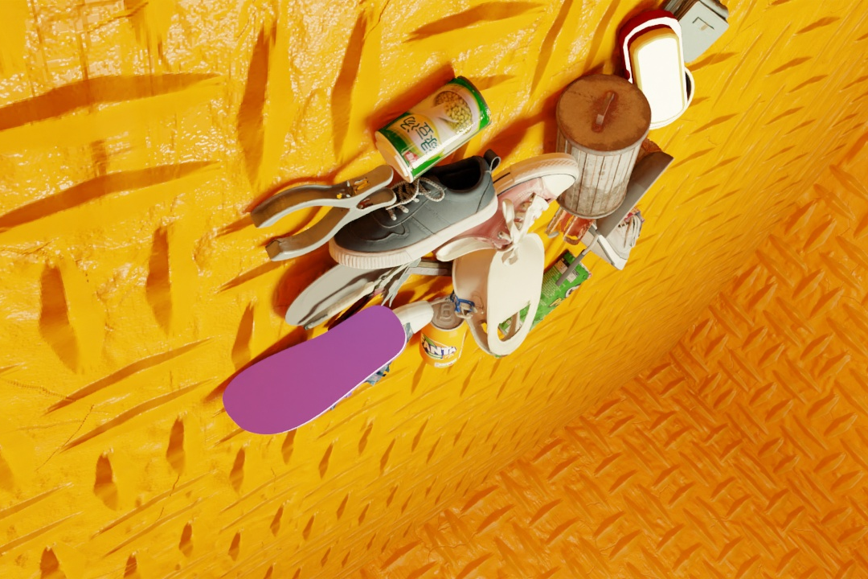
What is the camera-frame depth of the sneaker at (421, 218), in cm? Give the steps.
Edge pixels: (330, 254), (499, 159)
Actual size across the line of sight: about 23.9 cm
Size in the image = sqrt((499 - 330)^2 + (254 - 159)^2) = 194 px
Focal length: about 740 px
Depth = focal length * actual size / size in the image = 740 * 23.9 / 194 = 91.2 cm
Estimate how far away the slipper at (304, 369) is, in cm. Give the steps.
Edge pixels: (229, 417), (405, 330)
Actual size across the line of sight: about 28.3 cm
Size in the image = sqrt((405 - 229)^2 + (417 - 330)^2) = 196 px
Depth = focal length * actual size / size in the image = 740 * 28.3 / 196 = 106.8 cm
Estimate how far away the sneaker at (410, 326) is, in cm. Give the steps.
Edge pixels: (330, 408), (435, 303)
Actual size across the line of sight: about 23.4 cm
Size in the image = sqrt((435 - 330)^2 + (408 - 303)^2) = 148 px
Depth = focal length * actual size / size in the image = 740 * 23.4 / 148 = 117.0 cm
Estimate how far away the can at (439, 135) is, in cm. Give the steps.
Edge pixels: (386, 162), (482, 96)
Actual size across the line of sight: about 13.1 cm
Size in the image = sqrt((482 - 386)^2 + (162 - 96)^2) = 116 px
Depth = focal length * actual size / size in the image = 740 * 13.1 / 116 = 83.6 cm
